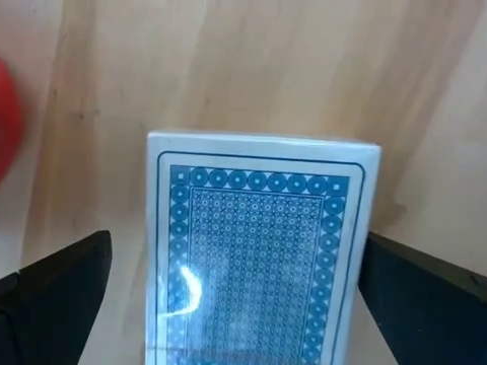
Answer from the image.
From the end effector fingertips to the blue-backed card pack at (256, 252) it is 1.3 centimeters.
